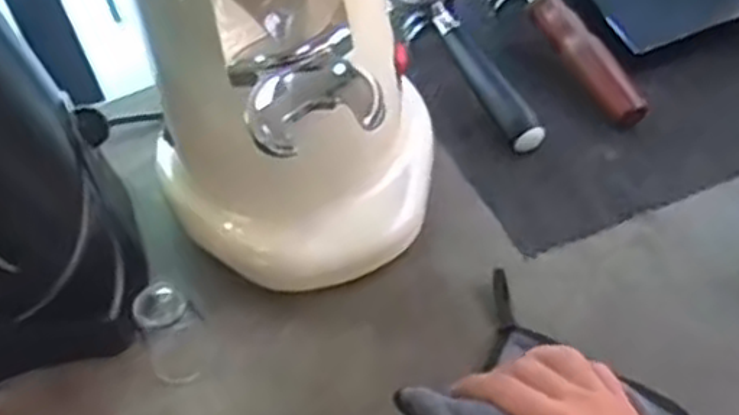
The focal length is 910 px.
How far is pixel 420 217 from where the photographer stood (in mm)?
678

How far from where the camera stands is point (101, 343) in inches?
25.21

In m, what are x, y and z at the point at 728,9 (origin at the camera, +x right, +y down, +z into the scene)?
(0.323, -0.178, 0.812)

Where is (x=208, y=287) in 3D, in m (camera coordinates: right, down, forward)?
(-0.116, 0.058, 0.668)

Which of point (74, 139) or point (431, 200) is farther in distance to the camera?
point (431, 200)

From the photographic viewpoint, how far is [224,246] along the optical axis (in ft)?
2.19

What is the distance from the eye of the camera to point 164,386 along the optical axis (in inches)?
24.63

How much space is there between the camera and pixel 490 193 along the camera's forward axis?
0.70 meters

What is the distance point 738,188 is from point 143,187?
456 mm

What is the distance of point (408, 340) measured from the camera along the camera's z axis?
0.62m

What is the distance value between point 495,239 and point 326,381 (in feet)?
0.54

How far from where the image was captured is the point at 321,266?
63.2 centimetres

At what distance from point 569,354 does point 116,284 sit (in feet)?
1.03

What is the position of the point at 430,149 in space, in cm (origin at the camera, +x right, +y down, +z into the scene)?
(4.7, -4.5, 70.4)

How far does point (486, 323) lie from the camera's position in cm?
62.4

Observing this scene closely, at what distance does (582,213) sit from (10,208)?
405 millimetres

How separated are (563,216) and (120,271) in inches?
12.72

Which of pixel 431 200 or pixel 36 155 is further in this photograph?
pixel 431 200

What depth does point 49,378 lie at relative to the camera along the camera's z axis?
0.64 m

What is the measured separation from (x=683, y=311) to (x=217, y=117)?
0.34m

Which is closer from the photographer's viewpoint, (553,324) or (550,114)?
(553,324)
